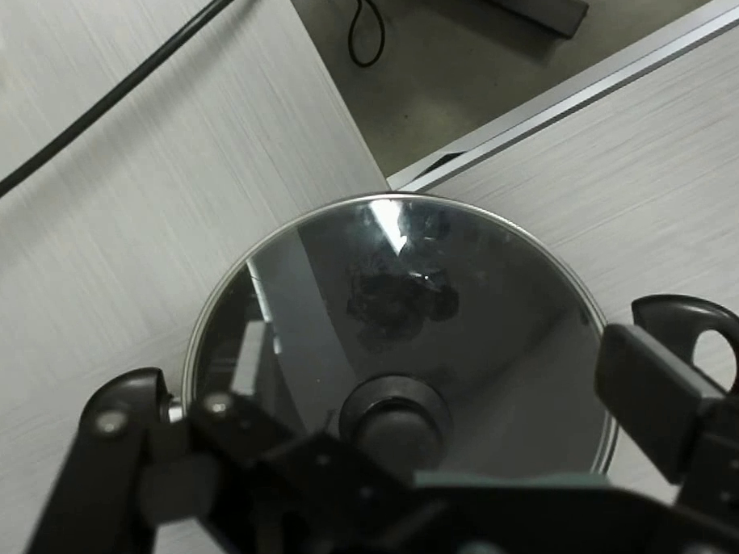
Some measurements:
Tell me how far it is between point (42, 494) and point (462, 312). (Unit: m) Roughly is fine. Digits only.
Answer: 0.40
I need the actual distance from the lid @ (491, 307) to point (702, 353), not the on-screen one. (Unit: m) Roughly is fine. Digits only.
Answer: 0.23
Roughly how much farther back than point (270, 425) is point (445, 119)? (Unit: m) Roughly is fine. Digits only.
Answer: 1.21
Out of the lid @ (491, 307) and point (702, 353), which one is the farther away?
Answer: point (702, 353)
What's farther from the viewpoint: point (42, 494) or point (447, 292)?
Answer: point (42, 494)
